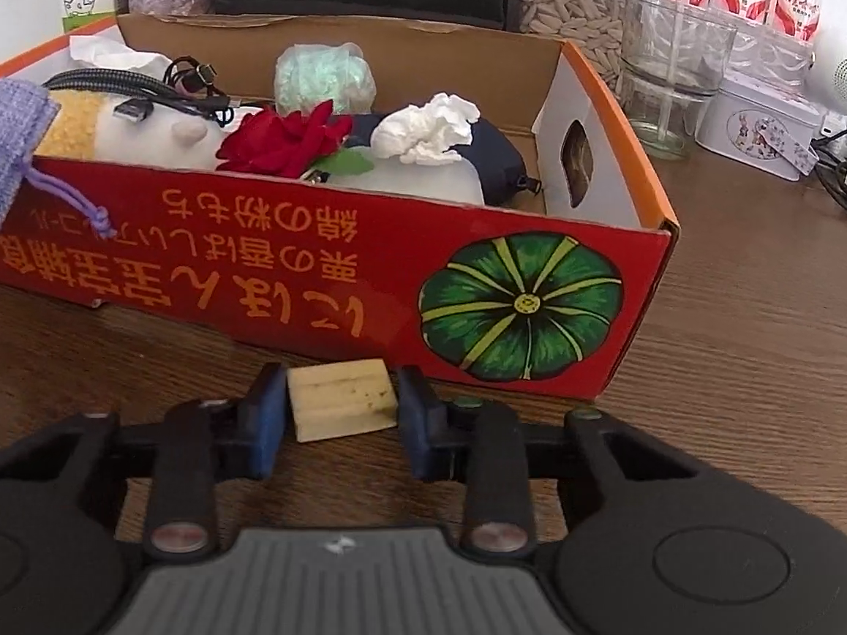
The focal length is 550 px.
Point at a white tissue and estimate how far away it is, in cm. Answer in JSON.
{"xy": [415, 134], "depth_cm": 19.9}
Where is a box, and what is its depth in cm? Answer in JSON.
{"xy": [733, 121], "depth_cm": 34.0}
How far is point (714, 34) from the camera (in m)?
0.283
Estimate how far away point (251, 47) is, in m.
0.358
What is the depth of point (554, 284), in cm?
14.3
